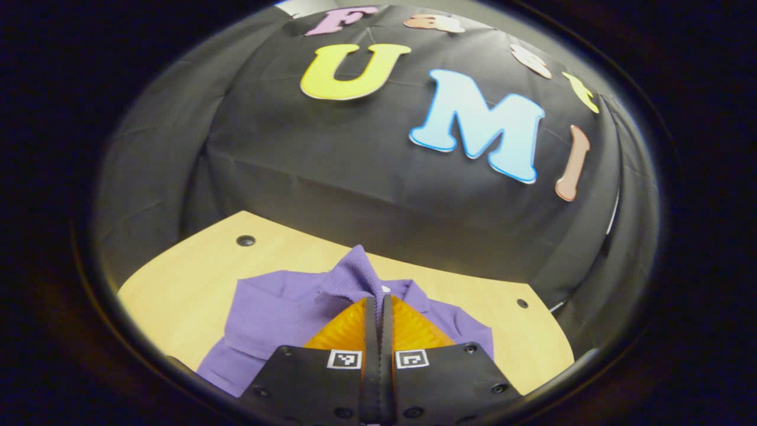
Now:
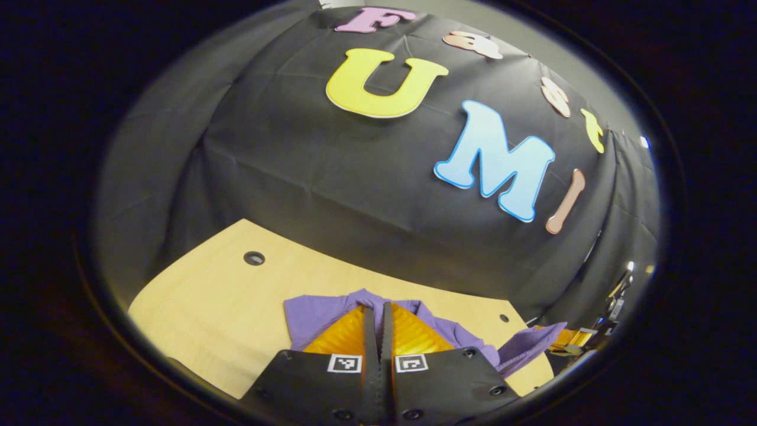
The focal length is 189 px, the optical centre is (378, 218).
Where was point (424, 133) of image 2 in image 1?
[395, 105]
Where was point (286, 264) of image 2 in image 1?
[277, 245]
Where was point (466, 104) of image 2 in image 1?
[433, 73]
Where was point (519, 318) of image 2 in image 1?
[541, 303]
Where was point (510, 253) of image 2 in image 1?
[519, 224]
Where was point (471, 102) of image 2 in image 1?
[439, 70]
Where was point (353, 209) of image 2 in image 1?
[338, 188]
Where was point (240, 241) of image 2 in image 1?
[235, 227]
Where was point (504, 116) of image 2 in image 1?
[477, 79]
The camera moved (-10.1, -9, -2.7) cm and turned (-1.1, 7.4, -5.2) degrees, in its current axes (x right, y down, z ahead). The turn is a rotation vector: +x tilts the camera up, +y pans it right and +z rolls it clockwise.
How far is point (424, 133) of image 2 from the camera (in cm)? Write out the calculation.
Match in image 1: (395, 105)
Lens distortion: too large to triangulate
Depth ~ 44.5 cm
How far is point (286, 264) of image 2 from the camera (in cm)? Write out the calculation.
Match in image 1: (277, 245)
Lens distortion: too large to triangulate
Depth ~ 45.5 cm
